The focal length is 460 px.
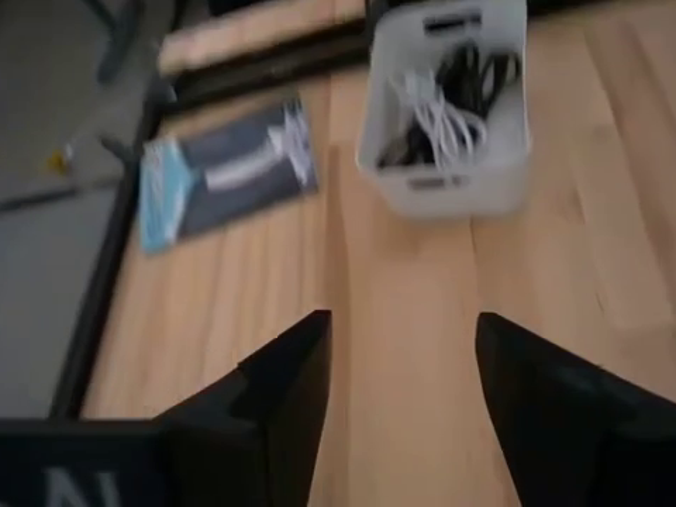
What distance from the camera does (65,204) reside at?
2143 mm

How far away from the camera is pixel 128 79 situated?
2477 mm

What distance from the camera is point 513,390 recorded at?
0.084 m

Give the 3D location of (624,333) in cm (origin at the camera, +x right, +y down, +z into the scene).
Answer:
(21.0, 5.8, 31.7)

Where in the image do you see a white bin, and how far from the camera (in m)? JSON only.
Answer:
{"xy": [445, 120], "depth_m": 0.398}

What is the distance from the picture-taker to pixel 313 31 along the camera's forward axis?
0.593 m

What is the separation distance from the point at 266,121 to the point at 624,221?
39.8cm

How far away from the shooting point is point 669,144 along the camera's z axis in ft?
1.210

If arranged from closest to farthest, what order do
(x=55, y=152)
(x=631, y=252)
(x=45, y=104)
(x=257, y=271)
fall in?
(x=631, y=252)
(x=257, y=271)
(x=55, y=152)
(x=45, y=104)

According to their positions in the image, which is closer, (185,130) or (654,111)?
(654,111)

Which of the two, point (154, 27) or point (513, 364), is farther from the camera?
point (154, 27)

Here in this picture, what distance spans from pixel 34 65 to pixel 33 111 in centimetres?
48.6

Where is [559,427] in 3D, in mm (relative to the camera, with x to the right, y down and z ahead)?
(35, 27, 68)

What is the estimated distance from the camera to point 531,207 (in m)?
0.388

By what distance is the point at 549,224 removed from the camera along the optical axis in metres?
0.375

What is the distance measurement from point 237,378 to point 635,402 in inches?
2.33

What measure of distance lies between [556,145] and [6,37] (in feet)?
13.177

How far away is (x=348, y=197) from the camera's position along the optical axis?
466 mm
